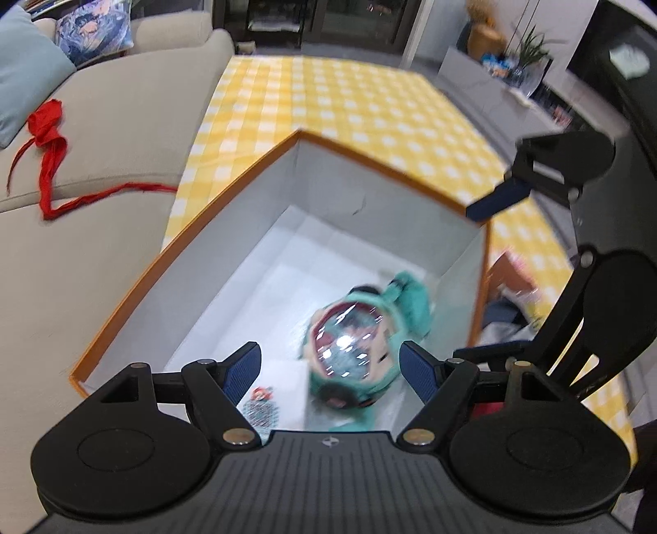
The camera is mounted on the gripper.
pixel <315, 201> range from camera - 353 mm
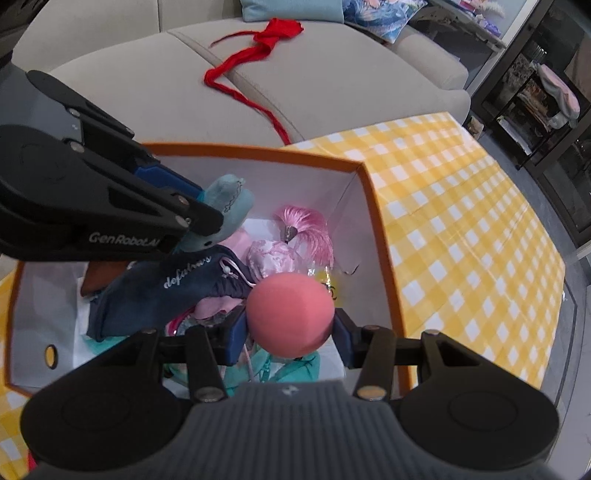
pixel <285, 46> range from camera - 539 mm
